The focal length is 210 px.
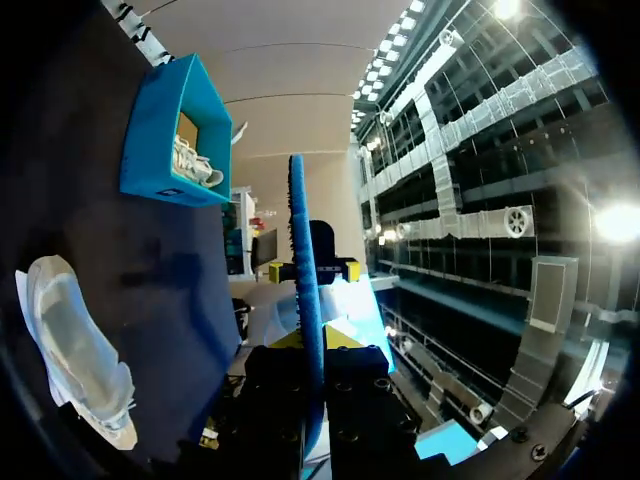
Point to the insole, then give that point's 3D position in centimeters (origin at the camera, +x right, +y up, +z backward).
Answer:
[303,280], at (-0.5, -1.3, -7.9)

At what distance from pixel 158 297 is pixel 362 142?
8.391m

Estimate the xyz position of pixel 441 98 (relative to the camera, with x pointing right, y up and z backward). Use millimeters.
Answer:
(3184, 3777, -3763)

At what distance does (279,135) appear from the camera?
7.680 feet

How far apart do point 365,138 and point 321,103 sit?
6101mm

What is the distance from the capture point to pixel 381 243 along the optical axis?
7683 millimetres

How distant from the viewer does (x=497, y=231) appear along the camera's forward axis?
10.558 feet

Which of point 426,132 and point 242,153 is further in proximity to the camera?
point 426,132

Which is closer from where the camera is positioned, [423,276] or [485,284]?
[485,284]

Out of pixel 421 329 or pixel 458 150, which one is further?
pixel 421 329

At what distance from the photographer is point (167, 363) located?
0.345 meters

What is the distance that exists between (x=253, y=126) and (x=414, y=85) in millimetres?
4948

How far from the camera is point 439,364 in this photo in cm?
491.6

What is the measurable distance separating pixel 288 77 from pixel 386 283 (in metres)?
6.682

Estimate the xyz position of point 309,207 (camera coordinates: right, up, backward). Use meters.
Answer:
(-0.099, 0.447, -2.489)

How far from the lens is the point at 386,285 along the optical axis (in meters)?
6.956

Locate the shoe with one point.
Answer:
(74, 350)

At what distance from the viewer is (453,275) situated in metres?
5.032

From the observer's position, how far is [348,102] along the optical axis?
6.666 ft
